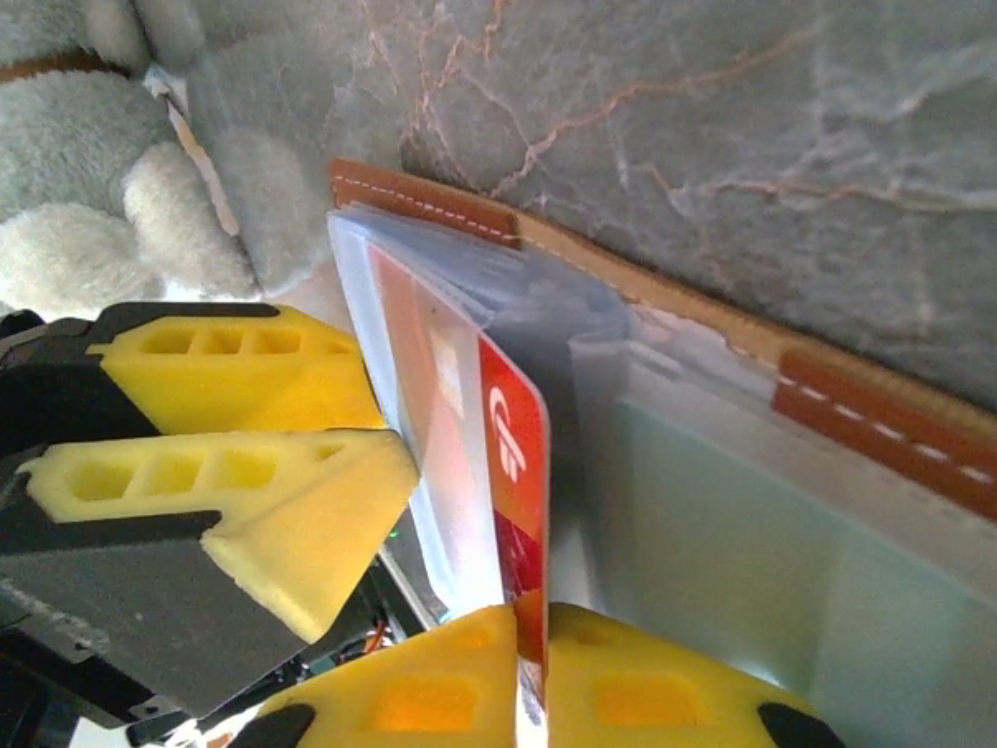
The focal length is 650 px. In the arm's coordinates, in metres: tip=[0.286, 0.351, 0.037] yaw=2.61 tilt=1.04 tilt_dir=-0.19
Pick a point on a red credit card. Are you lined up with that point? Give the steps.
Red credit card: pixel (515, 463)
Going straight down, the gripper lands at: (606, 592)
Gap right in the image ≈ -0.007 m
Gap up in the image ≈ 0.031 m
Image right, in the arm's axes = (cos(yaw), sin(yaw)) = (cos(2.61), sin(2.61)) = (-0.862, 0.507)
Image up, in the arm's axes = (-sin(yaw), cos(yaw)) = (-0.507, -0.862)
Move = gap right × image right + gap up × image up = -0.007 × (-0.862, 0.507) + 0.031 × (-0.507, -0.862) = (-0.010, -0.030) m
Goal = tip + move = (0.286, 0.351) + (-0.010, -0.030) = (0.276, 0.321) m
Distance to move = √((-0.010)² + (-0.030)²) = 0.032 m
Lined up (within 0.02 m)? 0.032 ≥ 0.02, so no
